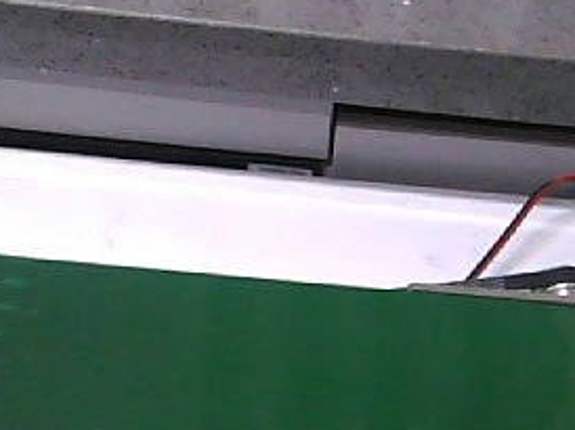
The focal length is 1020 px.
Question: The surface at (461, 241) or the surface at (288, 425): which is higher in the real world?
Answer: surface at (288, 425)

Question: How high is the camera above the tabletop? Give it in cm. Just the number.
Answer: 32.8

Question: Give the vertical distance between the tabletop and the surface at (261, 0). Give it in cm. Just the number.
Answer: 8.5

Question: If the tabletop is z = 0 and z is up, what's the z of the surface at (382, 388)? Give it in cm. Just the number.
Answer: 6.1

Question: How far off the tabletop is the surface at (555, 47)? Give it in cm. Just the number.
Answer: 8.5

